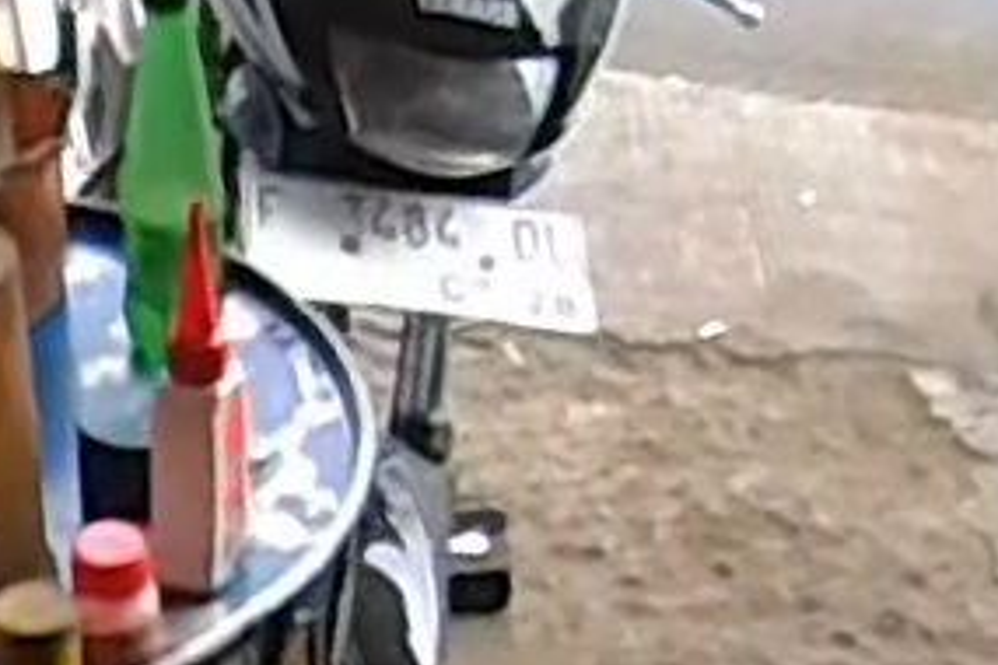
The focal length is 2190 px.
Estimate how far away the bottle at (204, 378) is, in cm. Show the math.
Endpoints: (199, 202), (199, 599)
True size ≈ 18.6 cm
Apparent size = 599 - 202 = 397 px
Depth = focal length * true size / apparent size = 2190 * 18.6 / 397 = 102.6 cm
